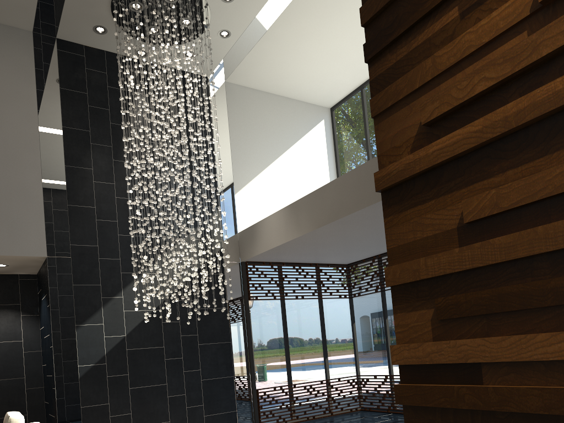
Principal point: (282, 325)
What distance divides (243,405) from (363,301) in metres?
2.99

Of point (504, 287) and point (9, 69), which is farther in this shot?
point (9, 69)

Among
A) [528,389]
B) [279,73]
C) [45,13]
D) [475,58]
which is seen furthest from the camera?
[279,73]

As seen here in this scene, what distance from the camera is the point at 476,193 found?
946mm

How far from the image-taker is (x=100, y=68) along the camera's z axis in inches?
275

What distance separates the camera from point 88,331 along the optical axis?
6.57m

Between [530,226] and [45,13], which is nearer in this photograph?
[530,226]

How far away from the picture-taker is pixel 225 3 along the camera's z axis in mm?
6323

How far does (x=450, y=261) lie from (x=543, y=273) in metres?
0.19

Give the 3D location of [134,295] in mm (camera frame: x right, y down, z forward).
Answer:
(-2158, -441, 6957)

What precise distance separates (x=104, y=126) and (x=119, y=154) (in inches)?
16.7

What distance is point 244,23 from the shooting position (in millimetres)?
6758

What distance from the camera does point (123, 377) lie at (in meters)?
6.77

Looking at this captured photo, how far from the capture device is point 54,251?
21.1 ft

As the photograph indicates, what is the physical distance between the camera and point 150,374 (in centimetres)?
698

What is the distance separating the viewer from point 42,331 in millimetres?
7151

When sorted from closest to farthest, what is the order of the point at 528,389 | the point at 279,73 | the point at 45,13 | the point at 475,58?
the point at 528,389 < the point at 475,58 < the point at 45,13 < the point at 279,73

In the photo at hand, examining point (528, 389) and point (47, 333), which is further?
point (47, 333)

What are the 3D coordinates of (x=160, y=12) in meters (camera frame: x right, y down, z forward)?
(-1.63, -4.21, 6.38)

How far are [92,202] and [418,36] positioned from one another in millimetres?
6542

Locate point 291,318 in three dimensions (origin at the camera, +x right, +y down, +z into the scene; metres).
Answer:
(0.16, -0.13, 8.40)

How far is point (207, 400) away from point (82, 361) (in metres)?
1.94

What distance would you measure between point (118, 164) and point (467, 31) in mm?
6908
